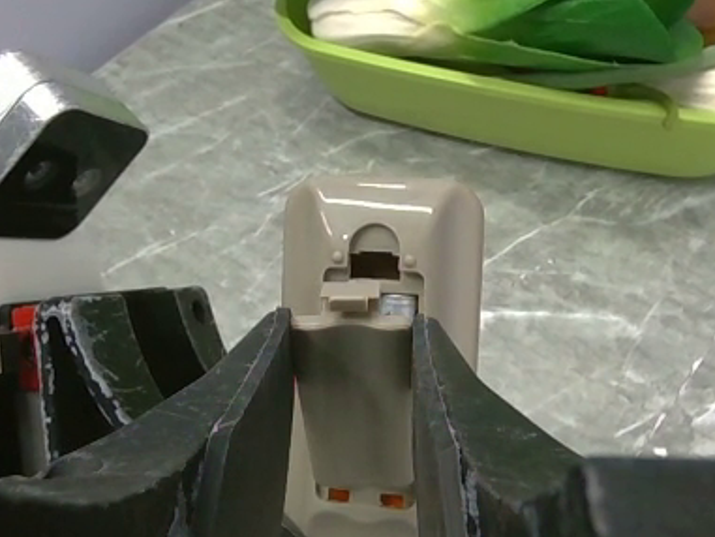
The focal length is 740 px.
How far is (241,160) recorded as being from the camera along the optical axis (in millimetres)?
534

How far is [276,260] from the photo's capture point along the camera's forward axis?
481 millimetres

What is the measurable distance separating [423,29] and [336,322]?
33.6cm

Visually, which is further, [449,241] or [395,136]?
[395,136]

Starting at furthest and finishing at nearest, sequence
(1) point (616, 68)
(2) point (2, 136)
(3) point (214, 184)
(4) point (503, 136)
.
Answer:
(3) point (214, 184) > (4) point (503, 136) > (1) point (616, 68) > (2) point (2, 136)

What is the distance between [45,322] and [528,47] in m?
0.303

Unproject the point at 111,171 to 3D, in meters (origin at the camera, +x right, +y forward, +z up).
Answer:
(-0.067, 0.201, 0.026)

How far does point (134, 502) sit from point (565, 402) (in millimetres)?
372

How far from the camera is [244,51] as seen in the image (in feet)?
1.972

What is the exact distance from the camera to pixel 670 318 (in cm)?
41.6

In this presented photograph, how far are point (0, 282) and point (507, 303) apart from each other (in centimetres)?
31.1

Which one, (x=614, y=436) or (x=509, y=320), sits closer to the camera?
(x=614, y=436)

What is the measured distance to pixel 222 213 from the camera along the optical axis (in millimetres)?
510

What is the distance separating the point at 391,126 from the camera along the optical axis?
0.530 m

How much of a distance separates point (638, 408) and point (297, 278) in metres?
0.278

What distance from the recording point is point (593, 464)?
0.111 ft

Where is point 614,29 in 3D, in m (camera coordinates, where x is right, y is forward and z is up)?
(0.128, 0.358, 0.119)

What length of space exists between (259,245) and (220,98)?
0.151m

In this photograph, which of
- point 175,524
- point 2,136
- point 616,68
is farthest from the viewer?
point 616,68

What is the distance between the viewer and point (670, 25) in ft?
1.299

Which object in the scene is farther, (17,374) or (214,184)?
(214,184)

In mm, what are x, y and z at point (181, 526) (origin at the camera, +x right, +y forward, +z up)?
(-15, 66, -23)

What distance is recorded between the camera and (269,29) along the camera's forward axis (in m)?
0.613
